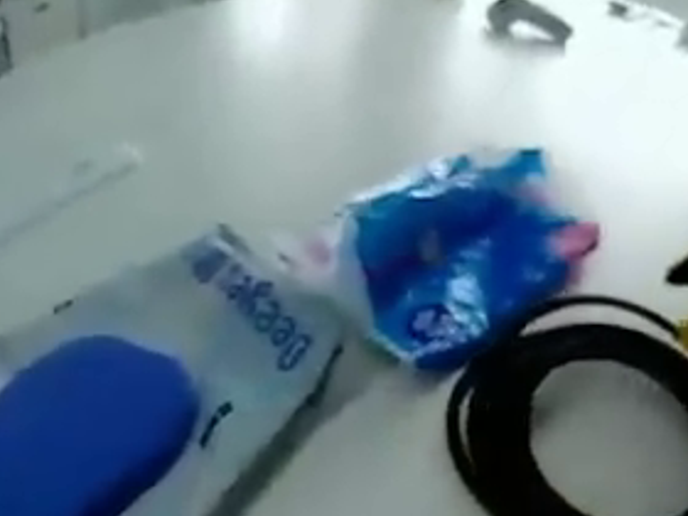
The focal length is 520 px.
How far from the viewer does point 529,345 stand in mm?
180

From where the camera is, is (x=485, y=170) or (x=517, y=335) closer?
(x=517, y=335)

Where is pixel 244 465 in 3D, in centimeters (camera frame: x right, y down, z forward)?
(-3.4, 6.1, 15.3)

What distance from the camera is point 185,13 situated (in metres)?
0.789

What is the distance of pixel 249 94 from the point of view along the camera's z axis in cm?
43.3

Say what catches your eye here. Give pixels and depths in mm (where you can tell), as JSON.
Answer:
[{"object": "coiled black rubber cable", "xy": [598, 436]}, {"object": "bright blue crinkled plastic packet", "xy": [455, 249], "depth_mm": 229}, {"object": "white bench", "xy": [192, 84], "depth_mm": 467}]

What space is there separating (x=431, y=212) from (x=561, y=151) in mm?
181

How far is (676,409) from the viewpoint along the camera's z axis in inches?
6.55

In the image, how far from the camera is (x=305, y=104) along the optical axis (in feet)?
1.341

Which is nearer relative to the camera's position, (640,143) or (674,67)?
(640,143)

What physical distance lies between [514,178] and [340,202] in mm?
94

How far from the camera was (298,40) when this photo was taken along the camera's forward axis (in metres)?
0.577

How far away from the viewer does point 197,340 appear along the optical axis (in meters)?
0.194

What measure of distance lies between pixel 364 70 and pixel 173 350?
0.369 m

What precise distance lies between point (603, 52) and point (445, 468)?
67.8 centimetres

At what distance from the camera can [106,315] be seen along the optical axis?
20.3 centimetres

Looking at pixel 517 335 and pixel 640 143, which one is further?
pixel 640 143

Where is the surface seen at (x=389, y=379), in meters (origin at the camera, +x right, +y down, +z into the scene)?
(0.016, 0.044, 0.189)
